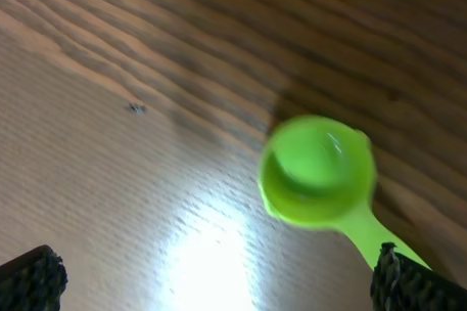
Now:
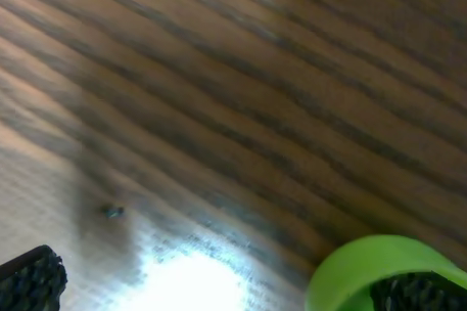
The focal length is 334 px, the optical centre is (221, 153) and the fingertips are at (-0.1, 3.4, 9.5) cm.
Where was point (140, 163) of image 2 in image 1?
[154, 75]
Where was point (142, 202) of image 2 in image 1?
[157, 101]
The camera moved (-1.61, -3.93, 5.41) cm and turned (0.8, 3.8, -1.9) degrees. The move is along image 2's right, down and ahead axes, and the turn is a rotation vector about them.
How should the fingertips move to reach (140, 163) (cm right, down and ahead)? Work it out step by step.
In image 1: (154, 75)
Lens distortion: small
With the camera's turn undone = (154, 75) rotated by (-0.8, -3.8, 1.9) degrees = (133, 76)
Shift in y = 76 − 163 = -87 px
Pixels from centre = 76 − 153 = -77 px
Depth = (focal length × move down − pixels from centre × move ahead) / shift = (334 × (-3.93) − (-77) × 5.41) / (-87) = (-1312.62 − (-416.57)) / (-87) = -896.05 / (-87) = 10.3 cm
Right of the camera = (x − centre x) × depth / focal length = (140 − 221) × 10.3 / 334 = -2.5 cm
Down from the camera = (y − centre y) × depth / focal length = (163 − 153) × 10.3 / 334 = 0.3 cm
From the fingertips = (right, down, depth) − fingertips = (-2.5, 0.3, 10.3) − (-0.1, 3.4, 9.5) = (-2.4, -3.1, 0.8) cm
Between the fingers? no
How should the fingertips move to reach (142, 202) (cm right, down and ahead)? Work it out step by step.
In image 1: (157, 101)
Lens distortion: small
With the camera's turn undone = (157, 101) rotated by (-0.8, -3.8, 1.9) degrees = (136, 103)
Shift in y = 103 − 202 = -99 px
Pixels from centre = 103 − 153 = -50 px
Depth = (focal length × move down − pixels from centre × move ahead) / shift = (334 × (-3.93) − (-50) × 5.41) / (-99) = (-1312.62 − (-270.5)) / (-99) = -1042.12 / (-99) = 10.5 cm
Right of the camera = (x − centre x) × depth / focal length = (142 − 221) × 10.5 / 334 = -2.5 cm
Down from the camera = (y − centre y) × depth / focal length = (202 − 153) × 10.5 / 334 = 1.5 cm
From the fingertips = (right, down, depth) − fingertips = (-2.5, 1.5, 10.5) − (-0.1, 3.4, 9.5) = (-2.4, -1.9, 1.0) cm
Between the fingers? no
